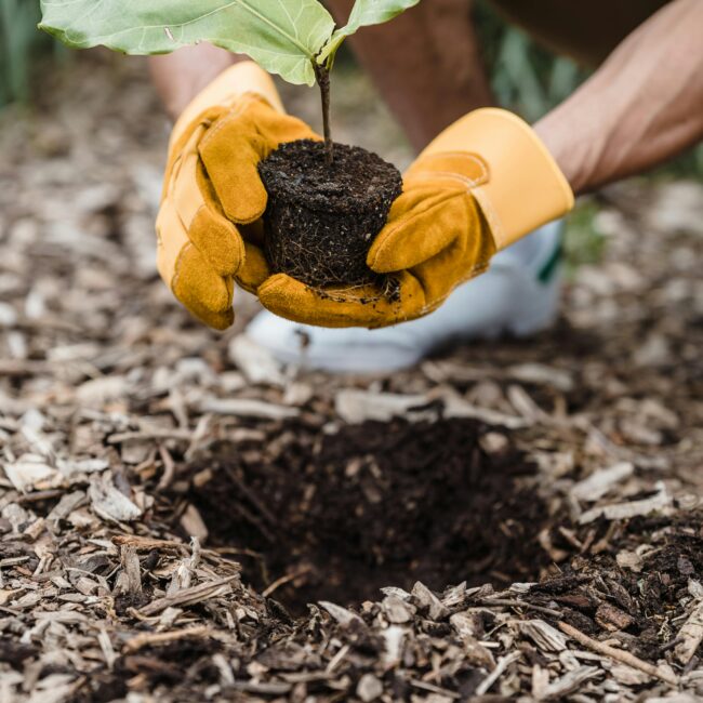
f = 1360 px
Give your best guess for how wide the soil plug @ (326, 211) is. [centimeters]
8.4 centimetres
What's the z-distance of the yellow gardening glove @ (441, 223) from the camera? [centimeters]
81.1 centimetres
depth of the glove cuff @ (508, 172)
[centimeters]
85.4 centimetres
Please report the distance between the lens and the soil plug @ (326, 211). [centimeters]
77.4 centimetres
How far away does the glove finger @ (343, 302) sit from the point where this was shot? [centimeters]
80.6 centimetres
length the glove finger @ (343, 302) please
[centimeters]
9.8 centimetres
